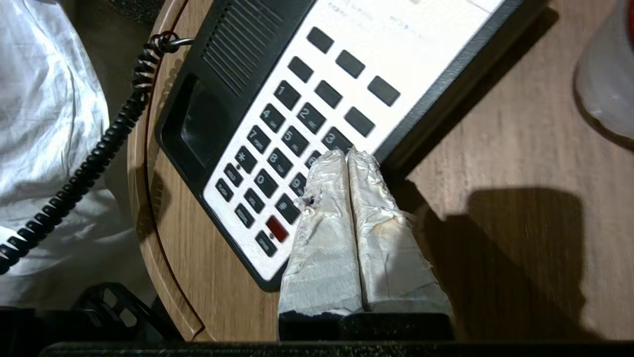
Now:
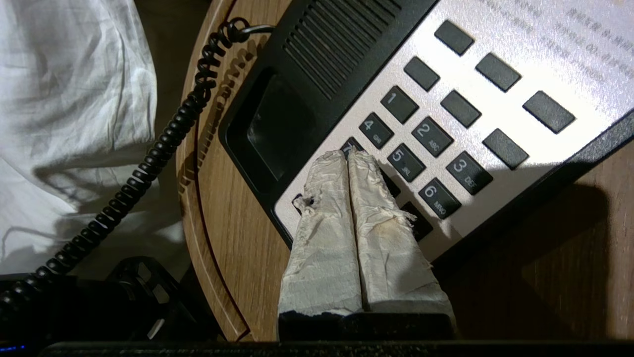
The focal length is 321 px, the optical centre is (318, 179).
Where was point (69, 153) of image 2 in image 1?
[22, 184]
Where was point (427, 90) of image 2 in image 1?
[305, 82]
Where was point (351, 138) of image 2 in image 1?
[255, 126]
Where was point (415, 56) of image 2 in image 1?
[295, 56]
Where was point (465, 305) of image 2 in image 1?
hidden
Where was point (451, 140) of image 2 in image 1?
[324, 118]
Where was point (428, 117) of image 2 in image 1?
[307, 102]
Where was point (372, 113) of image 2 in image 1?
[269, 104]
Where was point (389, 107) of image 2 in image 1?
[280, 98]
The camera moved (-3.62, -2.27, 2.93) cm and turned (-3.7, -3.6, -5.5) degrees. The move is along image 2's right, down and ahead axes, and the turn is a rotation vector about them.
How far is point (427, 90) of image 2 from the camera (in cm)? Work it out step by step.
In image 1: (305, 82)
Lens distortion: small
Corrected for the turn = (305, 82) rotated by (3.7, 3.6, 5.5) degrees = (336, 59)
Disparity in x = 336 - 427 = -91 px
Pixels from centre = 336 - 318 = 18 px
Depth = (focal length * move right - pixels from centre * move ahead) / disparity = (321 * (-3.62) - 18 * 2.93) / (-91) = (-1162.02 - 52.74) / (-91) = -1214.76 / (-91) = 13.3 cm
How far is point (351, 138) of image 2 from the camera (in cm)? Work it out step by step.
In image 1: (255, 126)
Lens distortion: small
Corrected for the turn = (255, 126) rotated by (3.7, 3.6, 5.5) degrees = (281, 100)
Disparity in x = 281 - 351 = -70 px
Pixels from centre = 281 - 318 = -37 px
Depth = (focal length * move right - pixels from centre * move ahead) / disparity = (321 * (-3.62) - (-37) * 2.93) / (-70) = (-1162.02 - (-108.41)) / (-70) = -1053.61 / (-70) = 15.1 cm
